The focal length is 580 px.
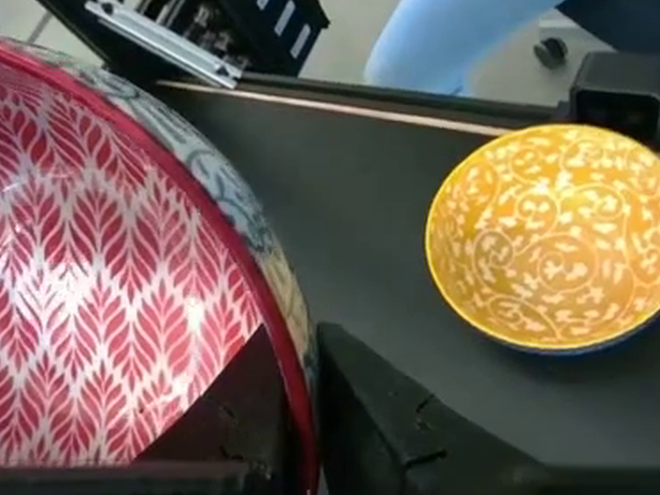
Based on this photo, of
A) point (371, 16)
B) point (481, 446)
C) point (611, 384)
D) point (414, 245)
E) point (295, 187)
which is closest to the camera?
point (481, 446)

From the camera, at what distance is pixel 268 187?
0.46 meters

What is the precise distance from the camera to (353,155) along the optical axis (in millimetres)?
443

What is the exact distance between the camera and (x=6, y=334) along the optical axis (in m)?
0.12

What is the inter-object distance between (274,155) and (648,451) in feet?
1.04

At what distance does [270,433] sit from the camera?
64 mm

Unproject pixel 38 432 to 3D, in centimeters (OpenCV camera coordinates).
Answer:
(-6.6, 4.2, 12.2)

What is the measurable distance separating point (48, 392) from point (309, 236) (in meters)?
0.31

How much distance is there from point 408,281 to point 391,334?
0.04m

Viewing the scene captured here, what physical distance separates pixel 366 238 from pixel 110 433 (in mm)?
301

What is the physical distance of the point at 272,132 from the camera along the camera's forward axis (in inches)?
19.17

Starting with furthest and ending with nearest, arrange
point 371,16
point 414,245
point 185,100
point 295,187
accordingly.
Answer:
point 371,16 → point 185,100 → point 295,187 → point 414,245

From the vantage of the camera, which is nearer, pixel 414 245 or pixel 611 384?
pixel 611 384

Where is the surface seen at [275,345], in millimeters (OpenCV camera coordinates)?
(-8, 13, 79)

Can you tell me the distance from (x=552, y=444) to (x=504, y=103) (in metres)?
0.22

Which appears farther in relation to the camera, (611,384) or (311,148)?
(311,148)

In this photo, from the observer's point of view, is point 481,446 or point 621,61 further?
point 621,61

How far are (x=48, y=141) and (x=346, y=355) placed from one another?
0.239ft

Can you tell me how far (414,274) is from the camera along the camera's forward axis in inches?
15.19

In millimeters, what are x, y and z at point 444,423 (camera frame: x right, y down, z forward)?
(13, 21, 70)

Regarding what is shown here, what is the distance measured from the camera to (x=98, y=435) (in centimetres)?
12.2

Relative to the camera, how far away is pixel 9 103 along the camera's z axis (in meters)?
0.10

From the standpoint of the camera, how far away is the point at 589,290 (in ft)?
1.08
